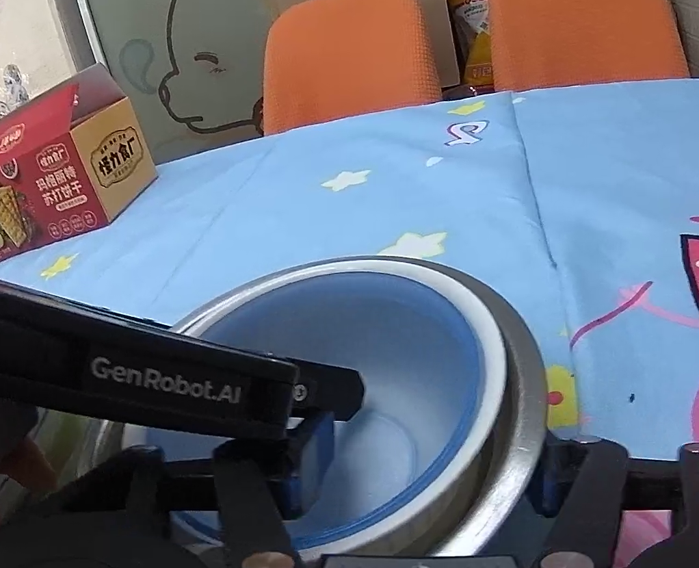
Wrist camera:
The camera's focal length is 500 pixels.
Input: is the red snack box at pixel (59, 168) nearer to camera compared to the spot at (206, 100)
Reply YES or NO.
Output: YES
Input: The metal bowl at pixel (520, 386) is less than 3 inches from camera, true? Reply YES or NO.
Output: NO
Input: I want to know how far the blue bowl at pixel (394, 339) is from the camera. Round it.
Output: about 6 inches
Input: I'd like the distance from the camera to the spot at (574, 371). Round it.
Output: about 7 inches
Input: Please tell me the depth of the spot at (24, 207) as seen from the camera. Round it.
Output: about 20 inches
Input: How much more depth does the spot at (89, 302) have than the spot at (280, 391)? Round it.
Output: about 10 inches
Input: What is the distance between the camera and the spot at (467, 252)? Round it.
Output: about 10 inches
